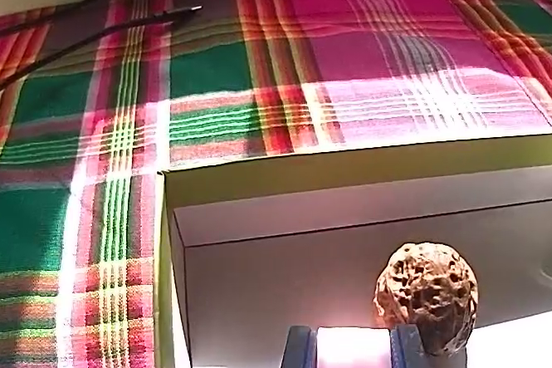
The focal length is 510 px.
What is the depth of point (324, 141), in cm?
19.3
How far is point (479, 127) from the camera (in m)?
0.210
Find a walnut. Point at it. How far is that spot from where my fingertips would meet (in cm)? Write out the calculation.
Where the fingertips would meet: pixel (350, 344), depth ≈ 13.1 cm
Walnut: pixel (427, 285), depth ≈ 12.6 cm
Ahead = object depth − fingertip depth = 12.6 − 13.1 = -0.5 cm
Right of the fingertips ≈ 1.9 cm
Down from the fingertips ≈ -1.6 cm
Straight-line distance = √(ahead² + right² + down²) = √((-0.5)² + 1.9² + (-1.6)²) = 2.5 cm
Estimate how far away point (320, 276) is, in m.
0.154
